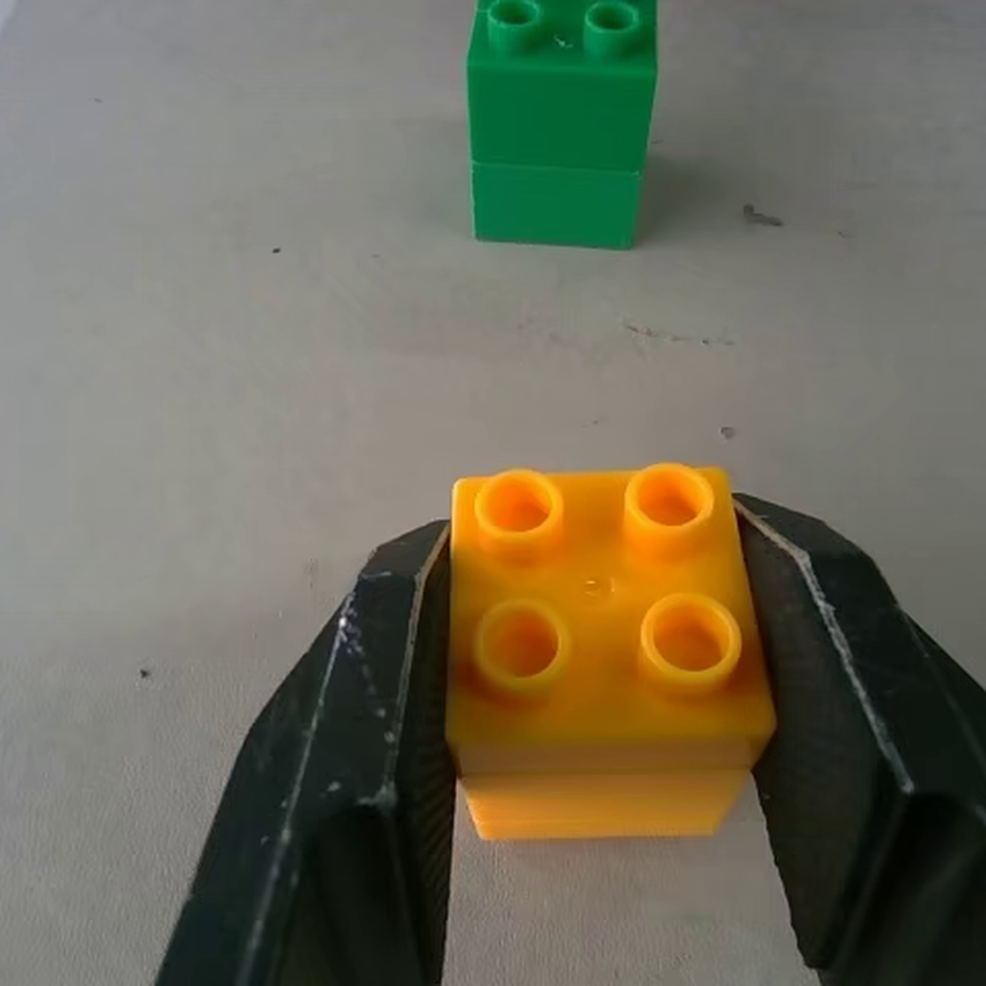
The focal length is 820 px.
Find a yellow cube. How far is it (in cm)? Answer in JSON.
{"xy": [602, 648], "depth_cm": 8.4}
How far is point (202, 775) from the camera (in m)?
0.11
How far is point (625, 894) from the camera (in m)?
0.09
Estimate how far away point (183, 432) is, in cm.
13.5
